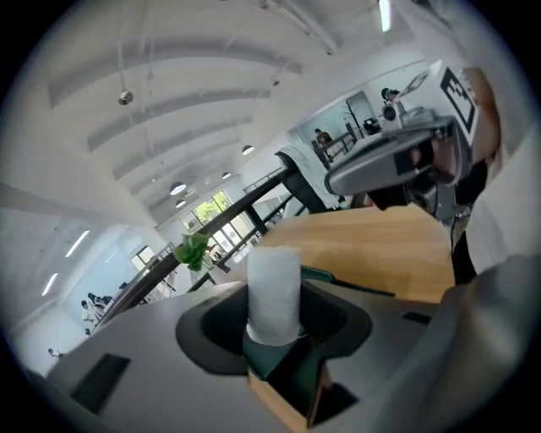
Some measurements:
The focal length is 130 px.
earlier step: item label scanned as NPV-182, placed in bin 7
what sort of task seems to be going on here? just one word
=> grasping
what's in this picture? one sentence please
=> a fisheye view from a gripper shows a white cylinder-shaped object at its jaws, with a wooden surface, a leafy green plant and a bright room with a white ceiling behind it.
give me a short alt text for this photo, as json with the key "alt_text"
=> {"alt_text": "wide-angle gripper view of a white cylindrical object, with a wooden surface and a bright white room behind"}
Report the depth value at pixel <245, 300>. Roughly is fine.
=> The camera is 8 cm from pixel <245, 300>.
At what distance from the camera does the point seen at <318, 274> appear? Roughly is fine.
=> The depth is 26 cm.
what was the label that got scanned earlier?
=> NPV-182
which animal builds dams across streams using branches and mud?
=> a beaver
